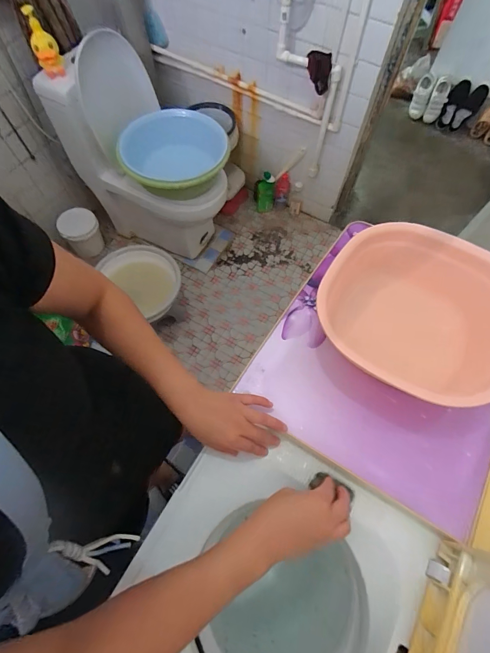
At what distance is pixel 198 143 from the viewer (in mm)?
1436

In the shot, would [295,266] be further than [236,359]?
Yes

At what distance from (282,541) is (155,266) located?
46.64 inches

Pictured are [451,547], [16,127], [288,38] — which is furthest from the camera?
[16,127]

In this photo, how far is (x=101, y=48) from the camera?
3.685 ft

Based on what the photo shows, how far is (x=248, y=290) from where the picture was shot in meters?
1.66

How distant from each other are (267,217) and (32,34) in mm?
1215

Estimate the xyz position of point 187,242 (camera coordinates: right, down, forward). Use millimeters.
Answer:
(-307, -448, 1726)

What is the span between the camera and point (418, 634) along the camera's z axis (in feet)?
1.25

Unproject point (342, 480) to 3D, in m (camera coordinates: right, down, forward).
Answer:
(0.141, 0.224, 0.472)

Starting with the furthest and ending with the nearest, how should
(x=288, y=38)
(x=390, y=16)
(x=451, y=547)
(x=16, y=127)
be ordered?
1. (x=16, y=127)
2. (x=288, y=38)
3. (x=390, y=16)
4. (x=451, y=547)

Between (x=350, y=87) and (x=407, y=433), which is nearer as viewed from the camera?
(x=407, y=433)

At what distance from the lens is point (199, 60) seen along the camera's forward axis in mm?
1484

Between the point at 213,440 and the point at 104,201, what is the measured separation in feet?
5.21

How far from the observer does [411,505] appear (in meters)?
0.43

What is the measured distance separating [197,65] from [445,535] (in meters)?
1.89

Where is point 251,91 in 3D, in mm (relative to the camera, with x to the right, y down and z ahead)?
(30, -1041, 1436)

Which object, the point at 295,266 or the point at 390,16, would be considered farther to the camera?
the point at 295,266

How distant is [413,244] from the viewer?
1.747 ft

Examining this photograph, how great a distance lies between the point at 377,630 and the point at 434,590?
0.09 meters

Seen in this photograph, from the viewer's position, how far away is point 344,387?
516 millimetres

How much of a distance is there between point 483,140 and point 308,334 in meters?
2.56

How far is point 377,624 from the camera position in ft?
1.37
